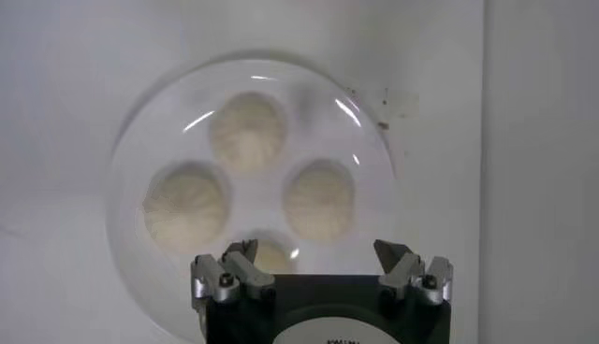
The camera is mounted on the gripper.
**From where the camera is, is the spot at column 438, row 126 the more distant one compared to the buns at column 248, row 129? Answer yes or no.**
yes

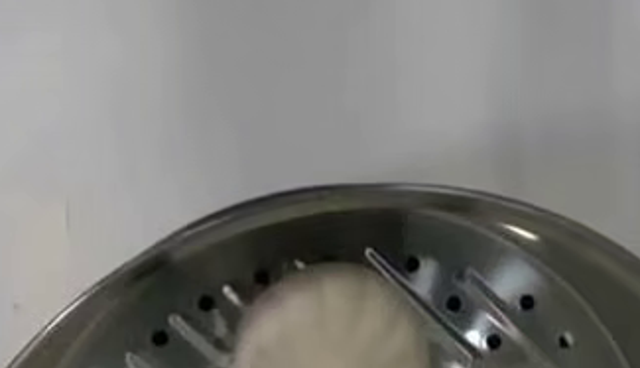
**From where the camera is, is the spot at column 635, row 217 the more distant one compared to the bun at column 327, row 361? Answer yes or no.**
yes

